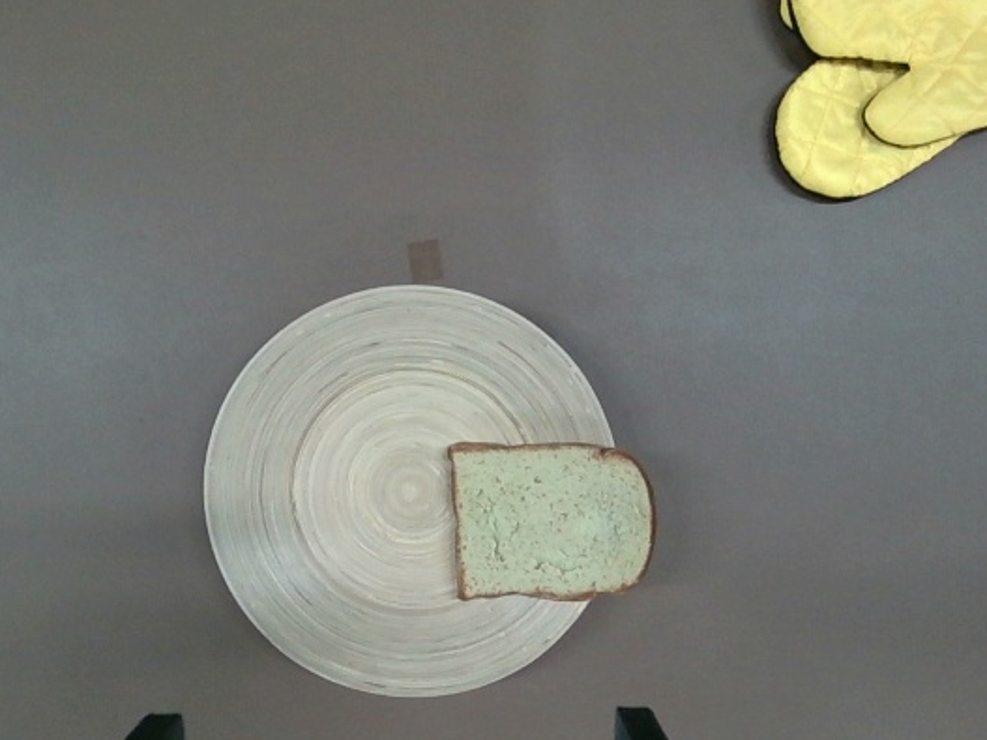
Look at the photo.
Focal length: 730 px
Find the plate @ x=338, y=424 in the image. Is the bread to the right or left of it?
right
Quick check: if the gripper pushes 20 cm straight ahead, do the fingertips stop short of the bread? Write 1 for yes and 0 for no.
1
